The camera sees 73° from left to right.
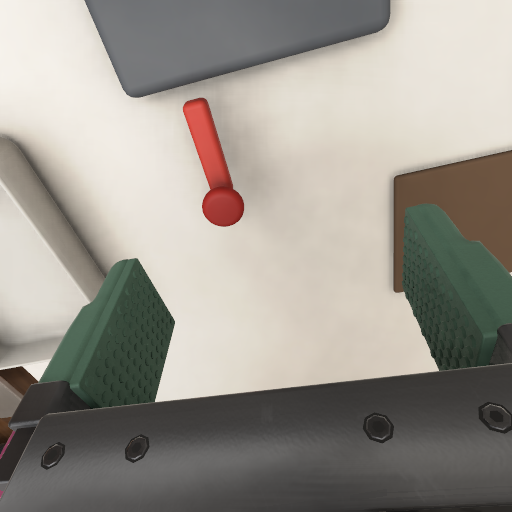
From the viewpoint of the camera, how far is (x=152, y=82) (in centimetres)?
16.4

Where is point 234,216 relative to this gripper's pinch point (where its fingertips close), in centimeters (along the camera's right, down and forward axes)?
(-1.8, -2.7, 4.7)

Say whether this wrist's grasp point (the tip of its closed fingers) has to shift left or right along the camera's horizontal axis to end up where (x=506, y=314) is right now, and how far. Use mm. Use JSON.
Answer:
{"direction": "right", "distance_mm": 47}

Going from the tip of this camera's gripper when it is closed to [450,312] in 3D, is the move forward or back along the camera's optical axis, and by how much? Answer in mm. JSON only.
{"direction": "back", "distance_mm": 43}

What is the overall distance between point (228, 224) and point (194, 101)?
0.200 ft

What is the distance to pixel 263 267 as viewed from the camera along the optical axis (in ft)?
0.838

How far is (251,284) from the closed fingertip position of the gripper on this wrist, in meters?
0.136

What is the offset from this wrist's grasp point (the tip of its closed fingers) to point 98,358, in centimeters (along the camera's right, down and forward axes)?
(-5.1, 2.3, -3.5)

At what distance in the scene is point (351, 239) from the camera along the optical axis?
24.2 centimetres

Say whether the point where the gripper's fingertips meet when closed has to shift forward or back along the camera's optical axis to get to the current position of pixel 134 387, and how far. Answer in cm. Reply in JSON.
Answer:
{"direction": "back", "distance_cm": 2.1}

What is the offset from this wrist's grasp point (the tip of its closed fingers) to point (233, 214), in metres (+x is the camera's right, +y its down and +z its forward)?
(-0.018, -0.028, 0.047)

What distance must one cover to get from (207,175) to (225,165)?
0.011 metres

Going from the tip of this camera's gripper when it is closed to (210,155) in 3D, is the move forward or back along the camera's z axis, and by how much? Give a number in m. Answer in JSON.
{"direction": "forward", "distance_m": 0.040}

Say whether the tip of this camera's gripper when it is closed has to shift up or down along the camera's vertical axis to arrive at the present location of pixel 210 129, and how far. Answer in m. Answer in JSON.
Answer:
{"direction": "up", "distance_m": 0.067}

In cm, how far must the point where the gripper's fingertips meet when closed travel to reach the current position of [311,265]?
12.9

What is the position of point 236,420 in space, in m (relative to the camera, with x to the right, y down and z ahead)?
(-0.004, 0.030, 0.063)

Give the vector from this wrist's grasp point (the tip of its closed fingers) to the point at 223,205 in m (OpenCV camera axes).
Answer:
(-0.023, -0.032, 0.044)

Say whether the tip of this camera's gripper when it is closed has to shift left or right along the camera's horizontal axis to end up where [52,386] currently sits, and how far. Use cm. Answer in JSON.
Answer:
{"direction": "left", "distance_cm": 5.8}

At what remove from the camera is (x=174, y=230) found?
0.770 feet
